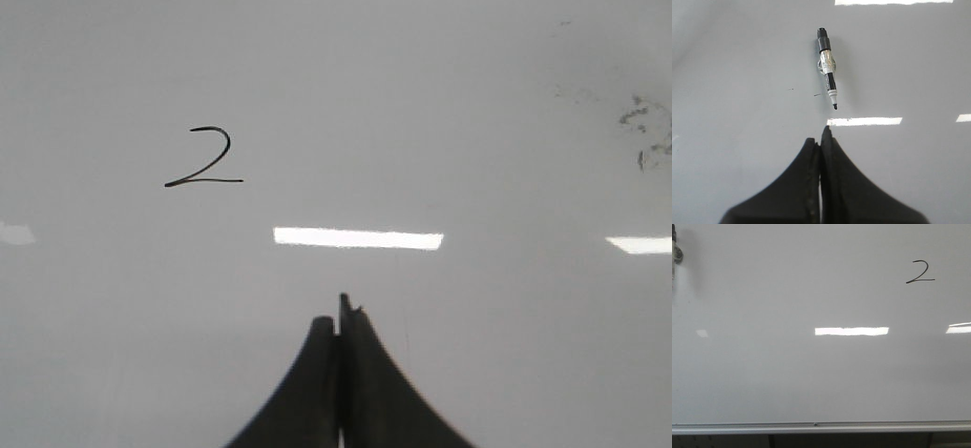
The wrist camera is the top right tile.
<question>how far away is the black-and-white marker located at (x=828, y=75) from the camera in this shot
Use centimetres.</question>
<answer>About 35.3 centimetres</answer>
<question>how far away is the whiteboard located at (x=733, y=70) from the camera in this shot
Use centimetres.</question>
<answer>About 37.9 centimetres</answer>
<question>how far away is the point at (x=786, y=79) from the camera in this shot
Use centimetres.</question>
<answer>About 37.9 centimetres</answer>
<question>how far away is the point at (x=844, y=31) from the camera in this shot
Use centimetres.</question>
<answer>About 39.7 centimetres</answer>
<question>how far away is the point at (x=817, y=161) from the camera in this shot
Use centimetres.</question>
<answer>About 9.2 centimetres</answer>
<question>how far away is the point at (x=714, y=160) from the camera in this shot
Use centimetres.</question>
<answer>About 35.2 centimetres</answer>
